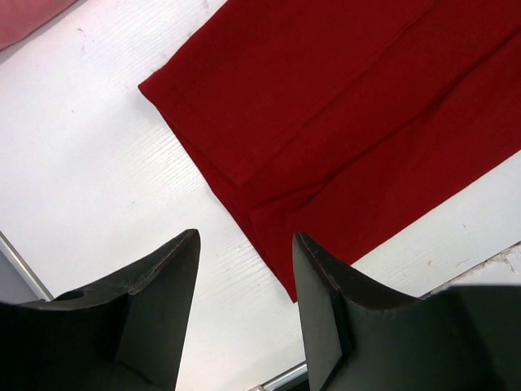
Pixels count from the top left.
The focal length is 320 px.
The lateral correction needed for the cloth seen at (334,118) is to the right.
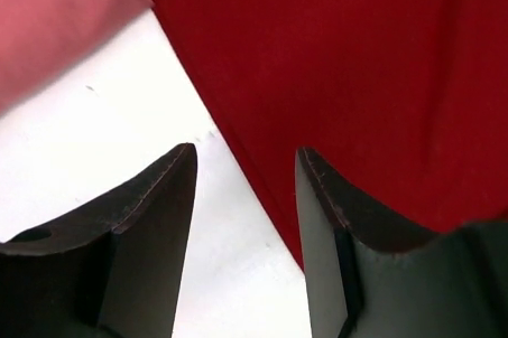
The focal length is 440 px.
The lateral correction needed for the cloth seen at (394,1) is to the right.
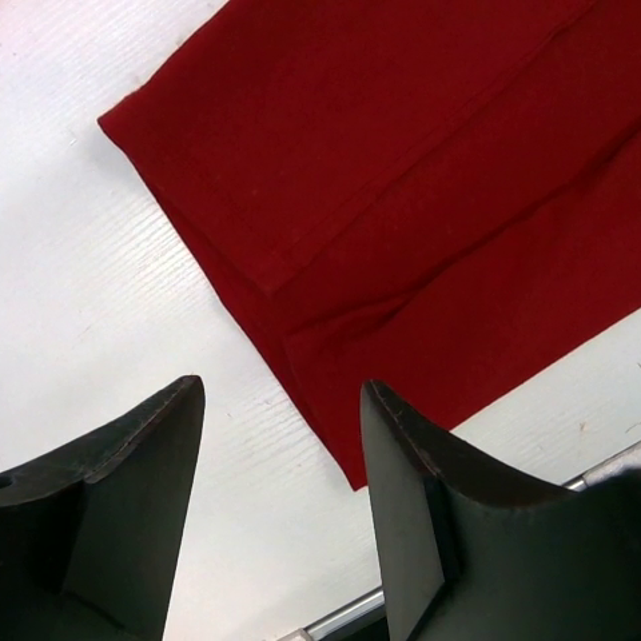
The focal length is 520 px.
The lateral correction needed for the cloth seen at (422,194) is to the right.
